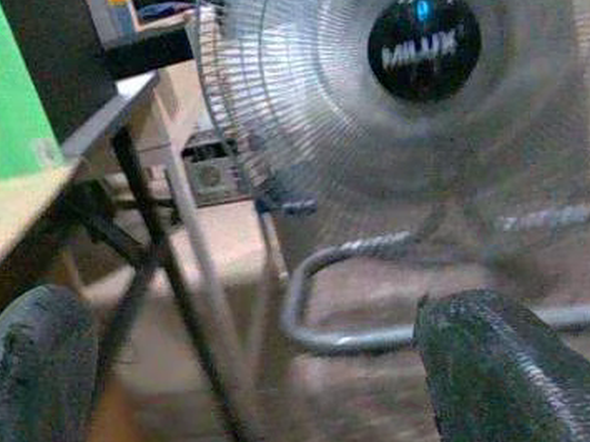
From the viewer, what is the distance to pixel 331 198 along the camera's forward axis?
0.72 m

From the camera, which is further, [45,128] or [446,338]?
[45,128]

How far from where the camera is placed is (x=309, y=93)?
653mm

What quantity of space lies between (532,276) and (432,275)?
0.10m

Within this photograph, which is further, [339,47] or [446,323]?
[339,47]

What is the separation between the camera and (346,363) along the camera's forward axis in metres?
0.67

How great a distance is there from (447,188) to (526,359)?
648mm

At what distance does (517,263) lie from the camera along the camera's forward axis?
0.73 metres

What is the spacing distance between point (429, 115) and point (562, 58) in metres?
0.12

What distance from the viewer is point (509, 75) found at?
644mm

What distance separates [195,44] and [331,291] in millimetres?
298

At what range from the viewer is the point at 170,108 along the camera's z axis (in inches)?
44.82

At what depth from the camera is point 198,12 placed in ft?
2.12

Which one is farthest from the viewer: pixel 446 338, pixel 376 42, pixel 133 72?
pixel 133 72

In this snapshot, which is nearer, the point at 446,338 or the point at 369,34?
the point at 446,338

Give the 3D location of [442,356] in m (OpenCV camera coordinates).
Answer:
(0.020, 0.018, 0.093)

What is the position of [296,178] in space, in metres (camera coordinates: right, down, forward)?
(0.000, -0.042, 0.696)

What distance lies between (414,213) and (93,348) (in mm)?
660

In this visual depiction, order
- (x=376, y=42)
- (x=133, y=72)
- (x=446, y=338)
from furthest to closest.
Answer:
1. (x=133, y=72)
2. (x=376, y=42)
3. (x=446, y=338)

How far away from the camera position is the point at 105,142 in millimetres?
791

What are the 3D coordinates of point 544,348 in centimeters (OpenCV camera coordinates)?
(2.8, 1.5, 8.0)

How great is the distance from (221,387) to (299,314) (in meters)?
0.43

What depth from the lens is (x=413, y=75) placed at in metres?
0.63
